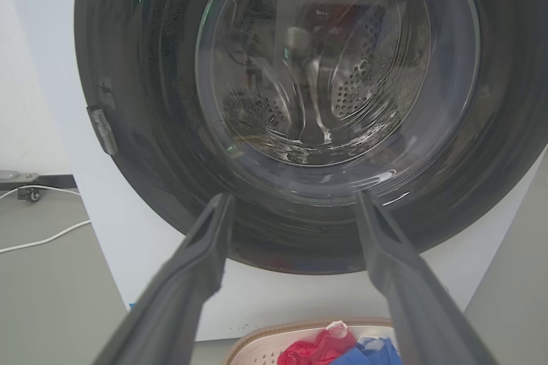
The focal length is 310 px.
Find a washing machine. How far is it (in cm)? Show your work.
Pixel: (228, 93)
Endpoints: (69, 151), (543, 151)
Apparent span = 543 − 69 = 474 px
Actual span ≈ 54.1 cm
Distance = focal length × actual span ÷ apparent span = 310 × 54.1 ÷ 474 = 35.4 cm
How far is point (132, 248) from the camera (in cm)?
41.9
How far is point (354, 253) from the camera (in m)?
0.412
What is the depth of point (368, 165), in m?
0.433
